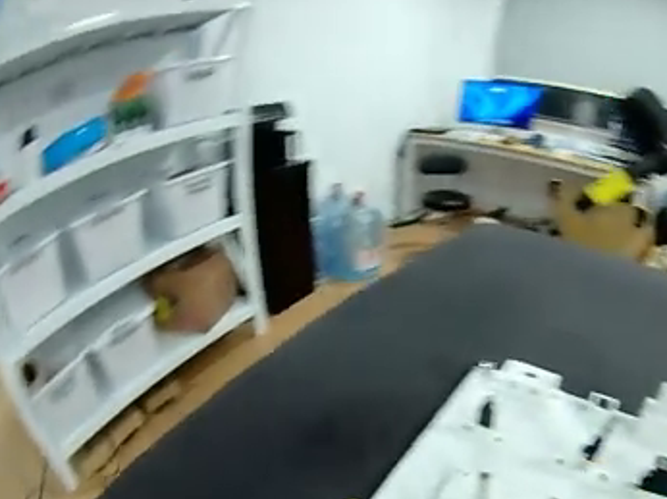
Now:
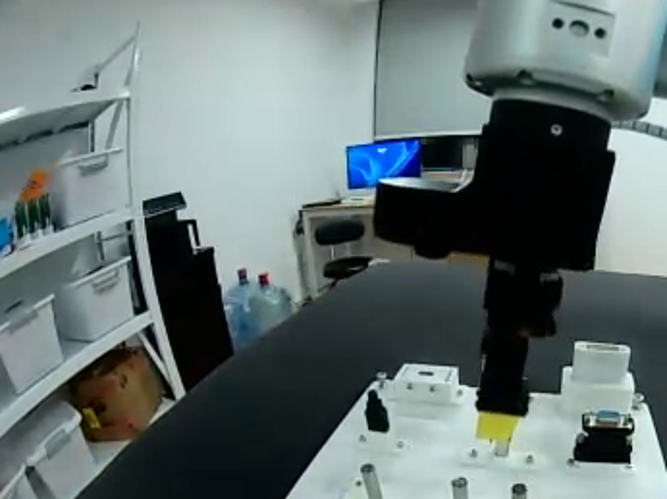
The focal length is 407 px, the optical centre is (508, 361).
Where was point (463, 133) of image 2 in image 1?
[581, 89]
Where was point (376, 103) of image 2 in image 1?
[498, 42]
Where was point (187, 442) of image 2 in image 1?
[296, 392]
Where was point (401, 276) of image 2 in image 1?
[510, 252]
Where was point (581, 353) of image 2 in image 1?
[666, 394]
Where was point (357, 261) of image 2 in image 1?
[455, 195]
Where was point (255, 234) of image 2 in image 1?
[356, 150]
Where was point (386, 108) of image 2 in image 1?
[507, 49]
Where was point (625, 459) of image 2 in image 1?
out of view
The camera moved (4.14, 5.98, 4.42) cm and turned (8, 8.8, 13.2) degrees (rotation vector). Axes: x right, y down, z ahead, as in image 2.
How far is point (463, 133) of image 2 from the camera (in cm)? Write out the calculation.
Match in image 1: (581, 89)
Lens distortion: too large to triangulate
Depth by eye ≈ 289.2 cm
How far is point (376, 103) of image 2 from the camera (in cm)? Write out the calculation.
Match in image 1: (498, 42)
Lens distortion: too large to triangulate
Depth by eye ≈ 284.3 cm
